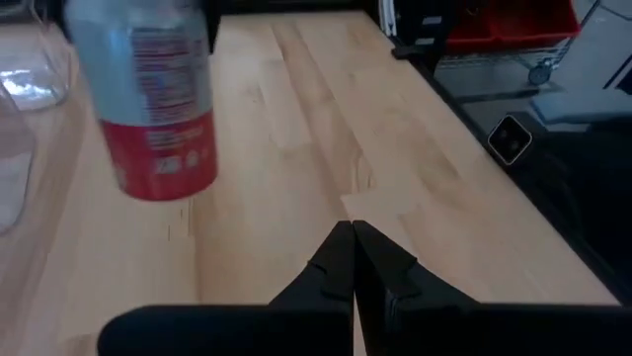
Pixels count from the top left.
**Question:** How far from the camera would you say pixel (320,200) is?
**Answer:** About 31cm.

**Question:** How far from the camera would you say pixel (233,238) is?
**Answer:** About 28cm.

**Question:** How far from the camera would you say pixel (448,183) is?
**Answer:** About 34cm.

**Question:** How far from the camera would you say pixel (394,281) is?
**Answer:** About 7cm.

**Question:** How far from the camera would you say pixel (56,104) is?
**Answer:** About 38cm.

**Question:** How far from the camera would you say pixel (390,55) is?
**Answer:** About 52cm.

